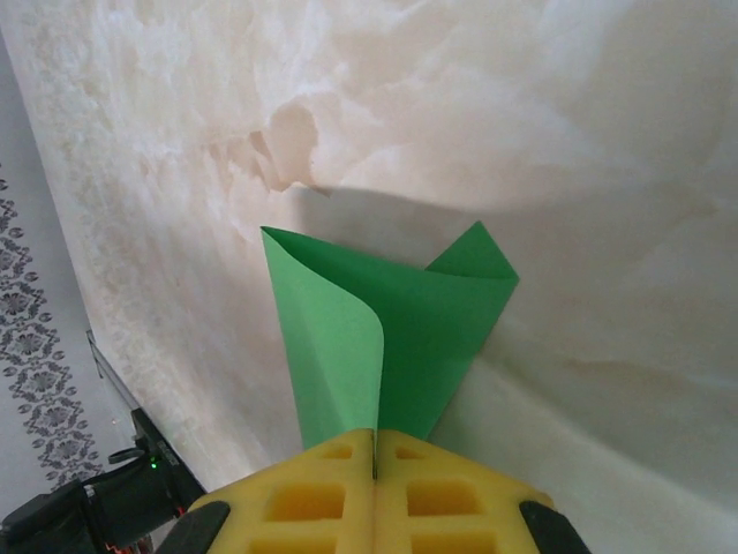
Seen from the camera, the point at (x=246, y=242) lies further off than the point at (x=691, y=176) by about 12 centimetres.
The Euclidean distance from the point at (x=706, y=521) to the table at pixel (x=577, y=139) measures 7 centimetres.
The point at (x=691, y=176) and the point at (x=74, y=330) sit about 73 centimetres from each other.
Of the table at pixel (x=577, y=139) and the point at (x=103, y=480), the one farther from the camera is the point at (x=103, y=480).
